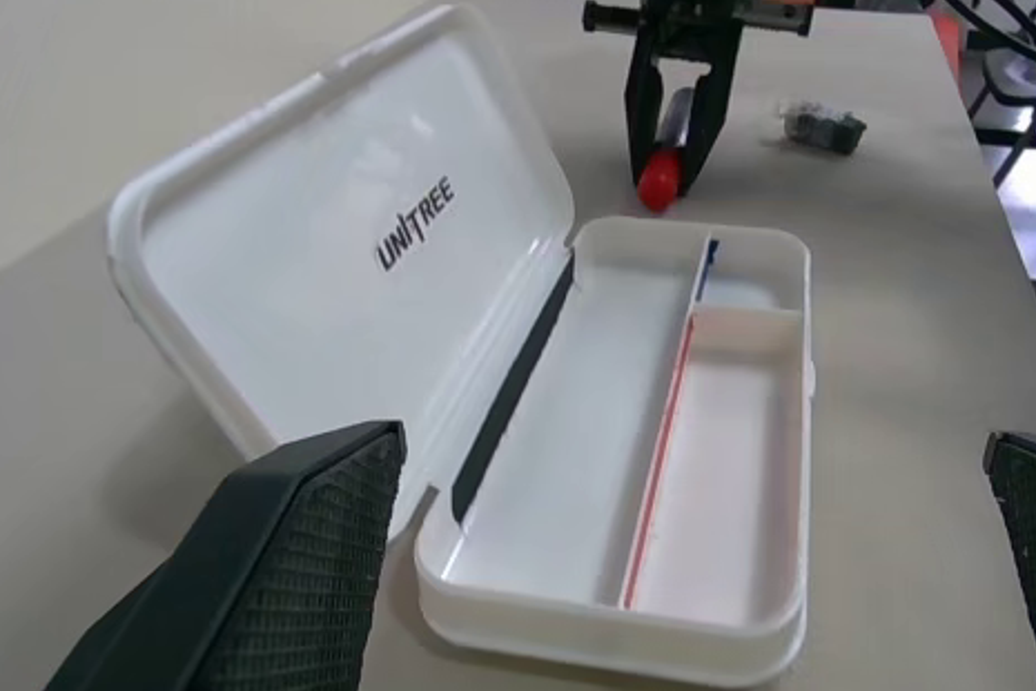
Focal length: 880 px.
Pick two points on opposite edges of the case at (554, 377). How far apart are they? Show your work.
True size: about 16.7 cm
Endpoints: (260, 107), (806, 609)
Size in pixels = sqrt((806 - 260)^2 + (609 - 107)^2) = 742 px
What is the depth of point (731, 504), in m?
0.23
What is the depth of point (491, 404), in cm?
26.0
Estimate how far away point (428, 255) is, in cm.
26.0
